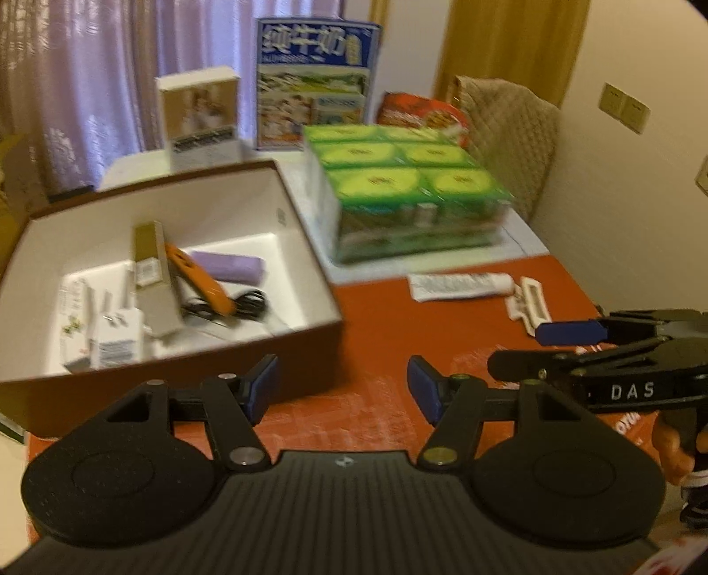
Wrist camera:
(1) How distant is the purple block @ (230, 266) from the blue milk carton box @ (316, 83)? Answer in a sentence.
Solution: Between the blue milk carton box @ (316, 83) and the purple block @ (230, 266), the distance is 40.1 centimeters.
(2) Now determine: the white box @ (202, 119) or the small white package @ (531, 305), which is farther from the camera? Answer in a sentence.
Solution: When the white box @ (202, 119) and the small white package @ (531, 305) are compared by camera distance, the farther is the white box.
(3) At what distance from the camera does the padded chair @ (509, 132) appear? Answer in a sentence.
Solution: Looking through the camera, the padded chair @ (509, 132) is about 76.3 centimeters away.
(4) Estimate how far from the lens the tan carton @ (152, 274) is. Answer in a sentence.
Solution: In this image, the depth of the tan carton @ (152, 274) is roughly 28.2 centimeters.
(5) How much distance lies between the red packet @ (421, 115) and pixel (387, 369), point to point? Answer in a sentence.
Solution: The 3D distance between the red packet @ (421, 115) and pixel (387, 369) comes to 56.5 centimeters.
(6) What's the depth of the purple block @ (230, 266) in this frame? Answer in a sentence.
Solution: The estimated depth of the purple block @ (230, 266) from the camera is 37.4 centimeters.
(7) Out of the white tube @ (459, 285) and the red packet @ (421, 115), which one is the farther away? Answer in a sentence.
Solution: As for the white tube @ (459, 285) and the red packet @ (421, 115), the farther away is the red packet.
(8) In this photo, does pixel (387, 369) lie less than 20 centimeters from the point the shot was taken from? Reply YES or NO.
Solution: NO
